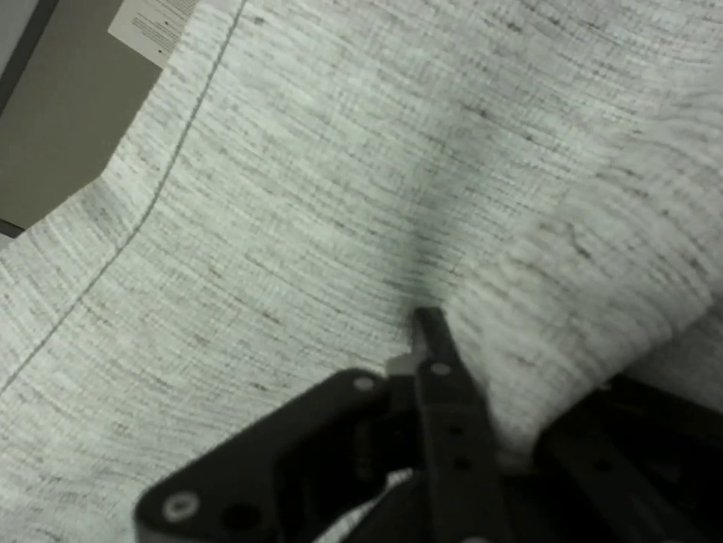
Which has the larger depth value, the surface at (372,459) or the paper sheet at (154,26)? the paper sheet at (154,26)
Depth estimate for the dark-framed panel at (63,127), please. 154.1 centimeters
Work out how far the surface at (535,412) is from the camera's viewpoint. 10.3 centimeters
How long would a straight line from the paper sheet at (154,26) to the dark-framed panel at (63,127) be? 38.8 centimeters
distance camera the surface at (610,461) 9.1 centimeters
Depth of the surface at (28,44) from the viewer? 143.9 centimeters
